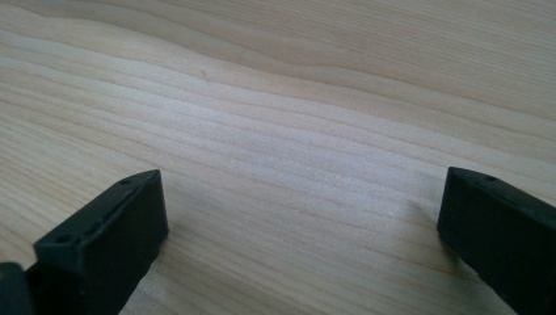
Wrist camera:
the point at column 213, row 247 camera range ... 10 centimeters
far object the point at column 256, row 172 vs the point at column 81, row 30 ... the point at column 81, row 30
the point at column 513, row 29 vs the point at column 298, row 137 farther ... the point at column 513, row 29
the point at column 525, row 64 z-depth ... 13 centimeters
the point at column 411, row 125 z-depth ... 12 centimeters
